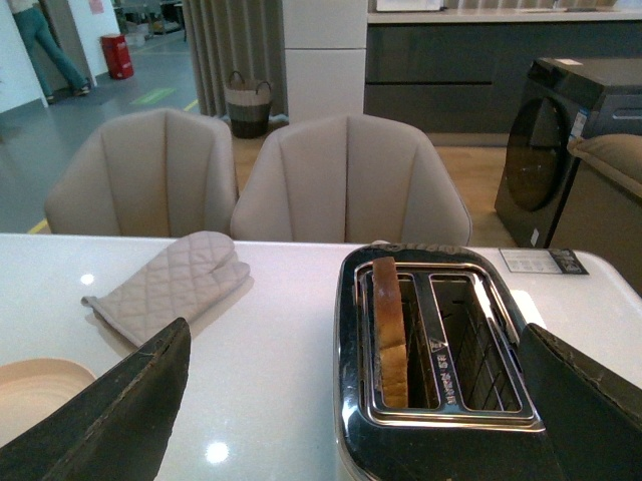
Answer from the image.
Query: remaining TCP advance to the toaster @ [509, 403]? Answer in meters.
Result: About 0.113 meters.
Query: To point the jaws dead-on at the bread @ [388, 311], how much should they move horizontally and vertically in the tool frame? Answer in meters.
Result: It's 0.040 meters right and 0.115 meters down.
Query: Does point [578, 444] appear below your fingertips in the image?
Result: Yes.
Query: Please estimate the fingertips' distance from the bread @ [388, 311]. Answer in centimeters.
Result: Something like 19.2 centimeters.
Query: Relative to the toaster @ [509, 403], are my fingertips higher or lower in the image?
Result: In the image, the fingertips appear higher than the toaster @ [509, 403].
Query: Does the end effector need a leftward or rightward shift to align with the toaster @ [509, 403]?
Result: From what I can see, right.
